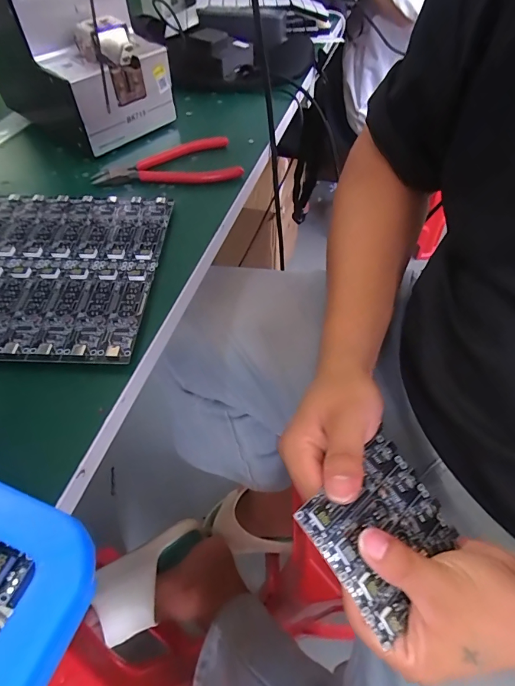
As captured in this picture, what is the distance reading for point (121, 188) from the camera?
0.394 metres

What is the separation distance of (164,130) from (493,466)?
0.488 metres

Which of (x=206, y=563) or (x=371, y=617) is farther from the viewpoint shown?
(x=206, y=563)

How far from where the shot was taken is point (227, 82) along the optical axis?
1.737ft

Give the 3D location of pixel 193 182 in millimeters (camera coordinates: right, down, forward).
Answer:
(-66, -165, 393)

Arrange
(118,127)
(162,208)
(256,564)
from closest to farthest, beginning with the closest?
1. (162,208)
2. (118,127)
3. (256,564)

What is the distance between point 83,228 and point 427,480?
0.386 metres

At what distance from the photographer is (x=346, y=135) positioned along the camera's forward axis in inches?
43.98

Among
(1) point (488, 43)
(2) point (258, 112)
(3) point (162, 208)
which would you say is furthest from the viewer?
(2) point (258, 112)

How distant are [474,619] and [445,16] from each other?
38.3 cm

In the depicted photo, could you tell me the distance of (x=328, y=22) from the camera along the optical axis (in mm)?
655

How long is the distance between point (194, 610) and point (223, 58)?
806mm

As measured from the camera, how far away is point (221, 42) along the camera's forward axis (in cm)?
53.0

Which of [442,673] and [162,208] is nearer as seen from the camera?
[442,673]

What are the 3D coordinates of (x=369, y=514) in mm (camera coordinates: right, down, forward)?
(73, 112, 249)

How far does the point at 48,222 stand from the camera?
34.7 centimetres

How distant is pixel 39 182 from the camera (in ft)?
1.334

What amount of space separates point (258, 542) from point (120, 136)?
0.670 m

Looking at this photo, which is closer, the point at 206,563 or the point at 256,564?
the point at 206,563

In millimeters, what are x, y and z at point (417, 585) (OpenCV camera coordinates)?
(94, 143, 225)

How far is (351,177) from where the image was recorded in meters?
0.369

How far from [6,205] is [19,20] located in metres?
0.179

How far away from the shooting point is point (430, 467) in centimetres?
34.0
